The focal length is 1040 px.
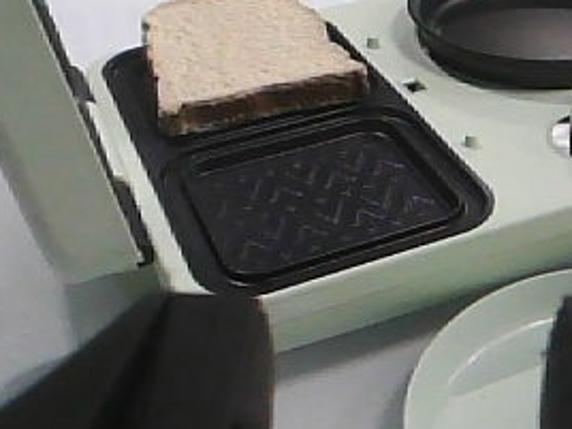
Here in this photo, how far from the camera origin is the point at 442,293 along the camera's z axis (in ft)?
1.46

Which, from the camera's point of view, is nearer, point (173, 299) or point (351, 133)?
point (173, 299)

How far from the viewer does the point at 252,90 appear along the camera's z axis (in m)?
0.52

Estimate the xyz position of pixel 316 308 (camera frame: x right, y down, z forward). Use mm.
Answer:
(13, 38, 436)

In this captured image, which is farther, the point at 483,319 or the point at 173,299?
the point at 483,319

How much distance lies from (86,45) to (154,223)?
337 millimetres

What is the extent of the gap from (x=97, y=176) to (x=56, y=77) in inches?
1.50

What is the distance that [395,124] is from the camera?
51.5 centimetres

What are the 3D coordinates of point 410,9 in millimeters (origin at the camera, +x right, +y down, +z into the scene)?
(69, -114, 576)

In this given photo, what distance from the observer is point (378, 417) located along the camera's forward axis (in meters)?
0.44

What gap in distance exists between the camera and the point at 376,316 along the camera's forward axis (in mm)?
448

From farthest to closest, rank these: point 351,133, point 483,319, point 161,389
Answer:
point 351,133 → point 483,319 → point 161,389

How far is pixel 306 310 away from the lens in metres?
0.43

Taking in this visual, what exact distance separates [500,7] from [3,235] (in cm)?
31.0

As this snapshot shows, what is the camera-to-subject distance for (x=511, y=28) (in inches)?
23.51

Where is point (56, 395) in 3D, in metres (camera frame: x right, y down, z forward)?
(-0.020, 0.016, 0.096)

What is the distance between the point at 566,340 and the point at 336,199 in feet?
1.20

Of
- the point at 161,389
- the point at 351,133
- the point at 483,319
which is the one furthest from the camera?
the point at 351,133

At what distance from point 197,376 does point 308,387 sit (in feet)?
1.16

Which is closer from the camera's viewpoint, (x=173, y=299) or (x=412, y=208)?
(x=173, y=299)

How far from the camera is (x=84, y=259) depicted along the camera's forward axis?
1.254 ft

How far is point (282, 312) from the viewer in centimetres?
43.4

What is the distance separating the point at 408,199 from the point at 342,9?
0.677 feet
